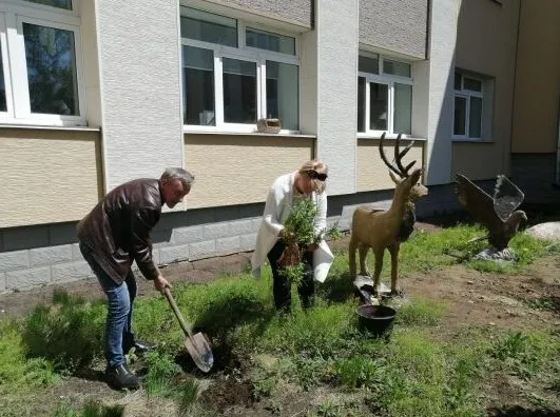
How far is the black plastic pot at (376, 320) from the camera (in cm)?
385.5
